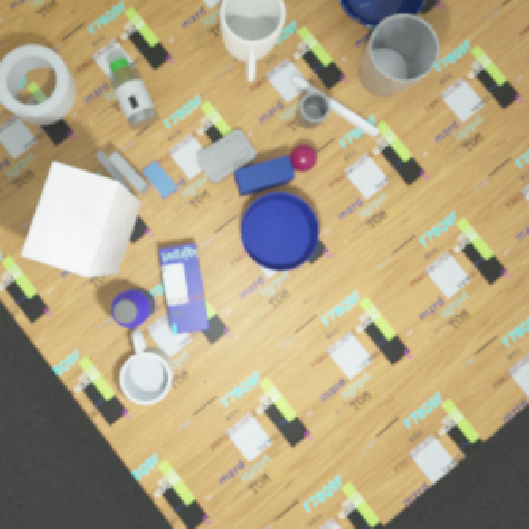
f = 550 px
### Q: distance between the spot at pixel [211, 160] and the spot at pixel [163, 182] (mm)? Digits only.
81

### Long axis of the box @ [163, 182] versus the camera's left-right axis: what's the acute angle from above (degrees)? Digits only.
50

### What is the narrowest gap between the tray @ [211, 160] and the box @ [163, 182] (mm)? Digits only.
47

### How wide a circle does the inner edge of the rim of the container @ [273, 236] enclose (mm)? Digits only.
113

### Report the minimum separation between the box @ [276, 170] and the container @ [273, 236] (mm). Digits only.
12

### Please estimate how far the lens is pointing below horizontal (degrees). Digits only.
85

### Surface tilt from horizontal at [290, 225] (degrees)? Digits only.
0

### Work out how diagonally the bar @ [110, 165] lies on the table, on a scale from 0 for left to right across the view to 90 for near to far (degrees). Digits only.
51

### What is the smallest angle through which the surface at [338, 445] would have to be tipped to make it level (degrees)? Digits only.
0

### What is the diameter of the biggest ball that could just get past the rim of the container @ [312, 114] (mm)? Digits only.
38

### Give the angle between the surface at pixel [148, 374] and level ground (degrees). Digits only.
0

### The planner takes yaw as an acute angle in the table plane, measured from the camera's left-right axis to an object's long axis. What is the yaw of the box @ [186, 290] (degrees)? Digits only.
81

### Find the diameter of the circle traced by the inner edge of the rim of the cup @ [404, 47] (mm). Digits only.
92

